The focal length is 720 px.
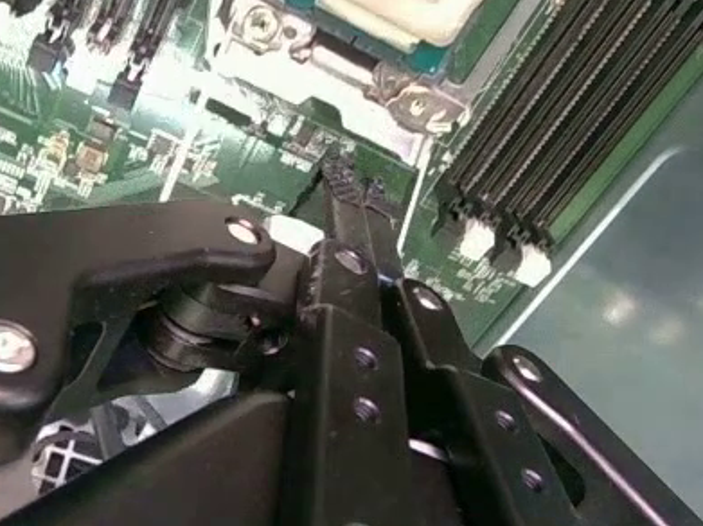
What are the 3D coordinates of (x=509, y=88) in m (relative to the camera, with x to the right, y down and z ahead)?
(0.042, -0.047, 0.195)

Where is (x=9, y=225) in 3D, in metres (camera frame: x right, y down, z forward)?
(-0.042, -0.005, 0.084)

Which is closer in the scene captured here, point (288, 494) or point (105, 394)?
point (288, 494)

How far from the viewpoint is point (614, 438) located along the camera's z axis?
0.371 feet

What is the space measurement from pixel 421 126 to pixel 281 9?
1.92 inches

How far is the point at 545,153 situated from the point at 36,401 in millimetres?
169

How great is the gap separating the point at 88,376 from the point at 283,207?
0.402ft

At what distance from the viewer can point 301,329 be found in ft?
0.330

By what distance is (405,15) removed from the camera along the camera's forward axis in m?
0.175

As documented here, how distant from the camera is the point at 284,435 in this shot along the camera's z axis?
0.264ft

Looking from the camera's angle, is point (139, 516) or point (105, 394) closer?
point (139, 516)

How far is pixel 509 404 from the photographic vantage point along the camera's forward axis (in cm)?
10.2

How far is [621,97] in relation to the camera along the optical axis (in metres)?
0.201

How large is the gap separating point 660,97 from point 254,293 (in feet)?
0.472

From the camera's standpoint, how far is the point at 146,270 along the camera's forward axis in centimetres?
9.3

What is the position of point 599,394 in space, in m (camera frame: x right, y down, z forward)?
(0.065, 0.035, 0.194)

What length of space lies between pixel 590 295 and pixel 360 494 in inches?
6.23

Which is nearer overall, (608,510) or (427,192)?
(608,510)

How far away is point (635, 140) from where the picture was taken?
0.683ft

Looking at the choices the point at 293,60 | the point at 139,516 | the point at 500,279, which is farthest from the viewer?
the point at 500,279

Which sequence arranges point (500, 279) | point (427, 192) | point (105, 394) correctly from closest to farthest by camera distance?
point (105, 394)
point (427, 192)
point (500, 279)

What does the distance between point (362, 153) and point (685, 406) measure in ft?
0.340

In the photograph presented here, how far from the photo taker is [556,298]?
8.86 inches
